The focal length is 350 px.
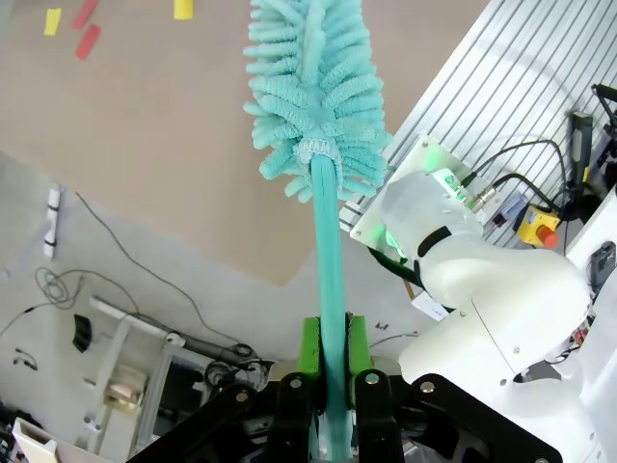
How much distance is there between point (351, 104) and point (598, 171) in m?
0.753

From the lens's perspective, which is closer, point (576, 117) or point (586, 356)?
point (576, 117)

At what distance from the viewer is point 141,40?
1.134 ft

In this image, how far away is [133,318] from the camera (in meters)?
1.757

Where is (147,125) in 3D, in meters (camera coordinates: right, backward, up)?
(-0.222, -0.408, 0.160)

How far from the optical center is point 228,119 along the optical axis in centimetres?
41.4

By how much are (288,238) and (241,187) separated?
0.105 meters

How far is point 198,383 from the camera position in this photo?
1728 mm

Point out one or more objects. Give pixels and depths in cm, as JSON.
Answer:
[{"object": "teal duster", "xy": [312, 87], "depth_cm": 14.7}]

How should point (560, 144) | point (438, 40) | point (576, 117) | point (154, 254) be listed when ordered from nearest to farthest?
point (438, 40)
point (576, 117)
point (560, 144)
point (154, 254)

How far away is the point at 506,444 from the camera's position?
0.074 metres

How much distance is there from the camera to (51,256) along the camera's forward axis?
151.2 cm

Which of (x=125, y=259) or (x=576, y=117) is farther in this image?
(x=125, y=259)

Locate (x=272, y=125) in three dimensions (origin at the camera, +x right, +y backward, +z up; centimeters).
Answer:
(-1.9, -15.0, 5.4)

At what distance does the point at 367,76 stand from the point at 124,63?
37.5 cm

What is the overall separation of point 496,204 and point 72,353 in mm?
2615

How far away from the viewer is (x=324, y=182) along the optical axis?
137 millimetres

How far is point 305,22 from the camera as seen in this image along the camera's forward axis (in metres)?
0.144
